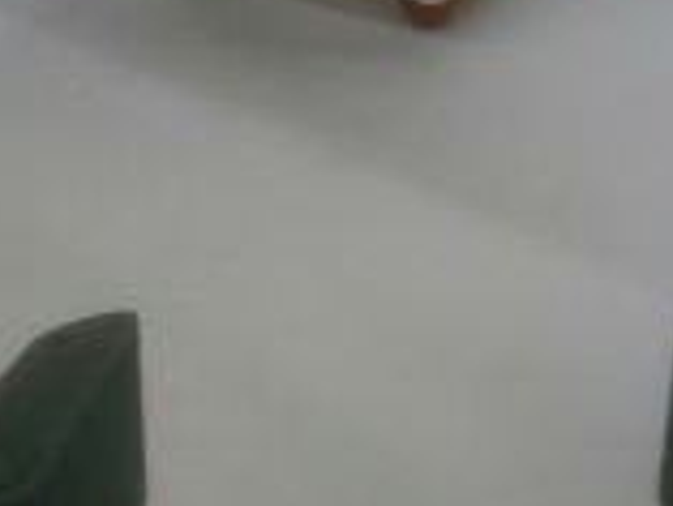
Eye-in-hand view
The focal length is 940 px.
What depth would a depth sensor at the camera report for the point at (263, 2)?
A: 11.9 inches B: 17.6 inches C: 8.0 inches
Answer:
A
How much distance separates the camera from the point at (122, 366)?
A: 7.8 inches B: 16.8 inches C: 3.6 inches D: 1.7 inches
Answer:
C
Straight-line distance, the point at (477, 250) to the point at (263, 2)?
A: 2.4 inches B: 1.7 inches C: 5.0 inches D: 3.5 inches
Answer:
C
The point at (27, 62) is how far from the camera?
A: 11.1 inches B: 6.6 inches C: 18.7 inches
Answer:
A
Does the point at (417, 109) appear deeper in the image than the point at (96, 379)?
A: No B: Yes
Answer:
B
